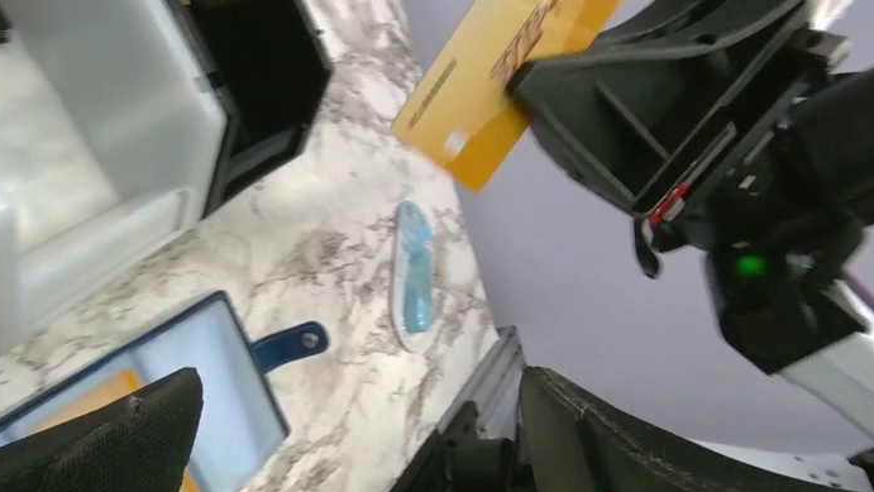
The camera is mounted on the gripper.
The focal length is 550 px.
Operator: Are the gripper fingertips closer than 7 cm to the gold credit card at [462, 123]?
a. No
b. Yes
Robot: a.
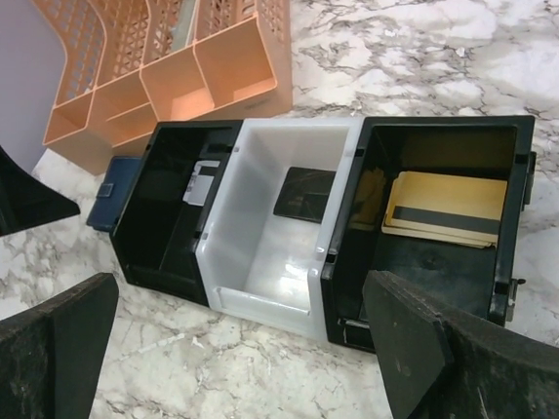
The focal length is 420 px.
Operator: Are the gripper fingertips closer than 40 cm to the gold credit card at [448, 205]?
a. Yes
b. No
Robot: a.
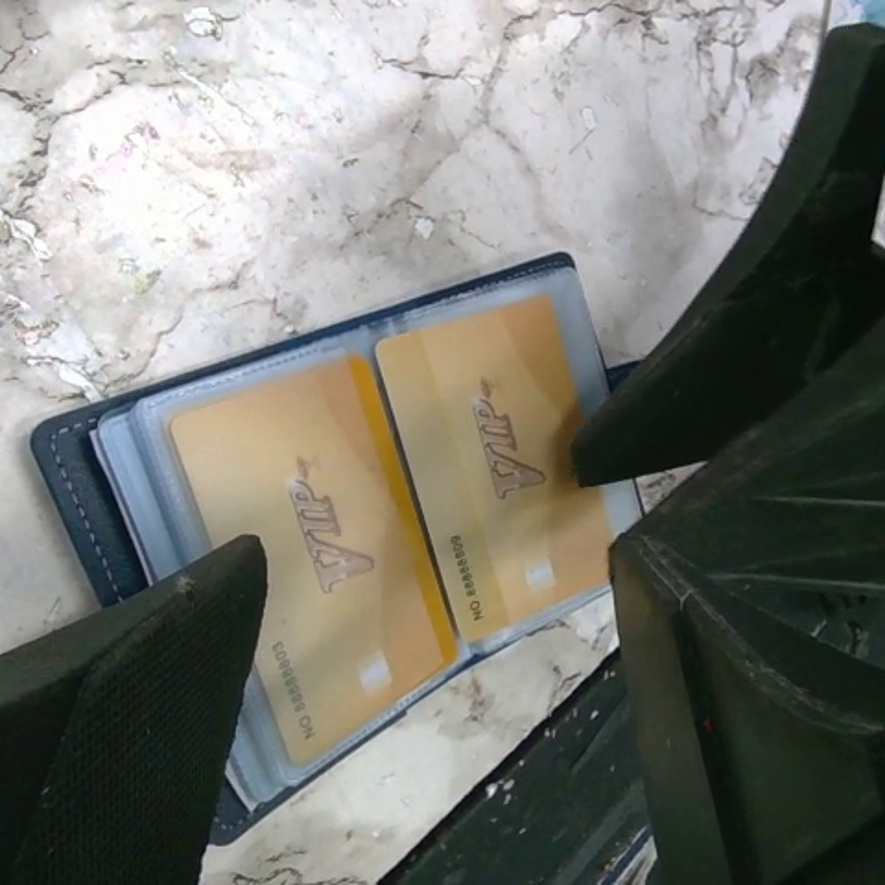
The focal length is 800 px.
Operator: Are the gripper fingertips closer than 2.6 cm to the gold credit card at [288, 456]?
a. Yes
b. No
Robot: b.
